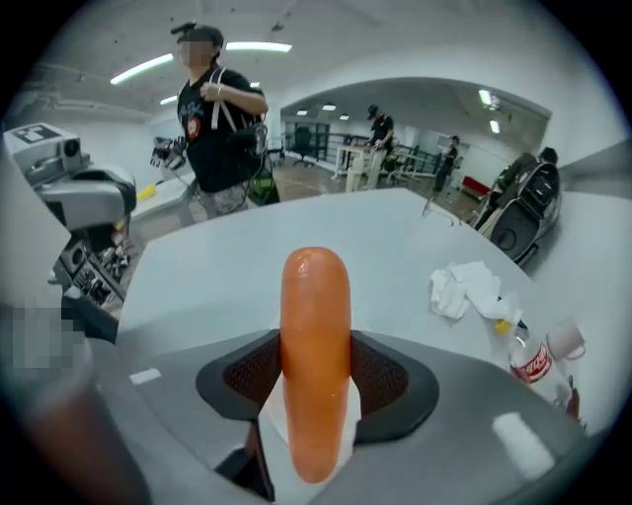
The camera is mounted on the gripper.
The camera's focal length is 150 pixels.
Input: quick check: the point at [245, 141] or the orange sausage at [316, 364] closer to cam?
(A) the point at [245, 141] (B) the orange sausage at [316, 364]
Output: B
